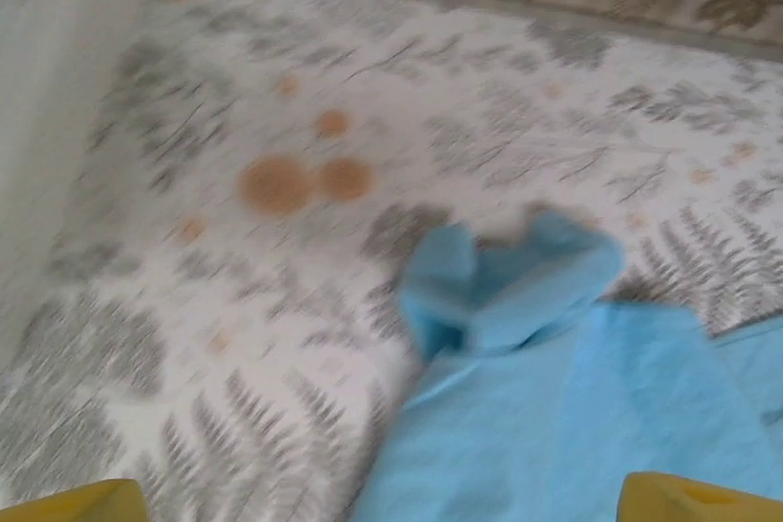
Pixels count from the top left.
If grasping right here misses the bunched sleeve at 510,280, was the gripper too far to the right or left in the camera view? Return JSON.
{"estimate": "left"}
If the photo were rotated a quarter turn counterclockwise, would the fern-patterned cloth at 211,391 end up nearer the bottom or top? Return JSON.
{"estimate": "bottom"}
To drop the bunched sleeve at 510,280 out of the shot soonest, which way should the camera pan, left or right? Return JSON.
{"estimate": "left"}
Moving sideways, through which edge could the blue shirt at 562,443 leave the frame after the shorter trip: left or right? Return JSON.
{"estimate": "right"}
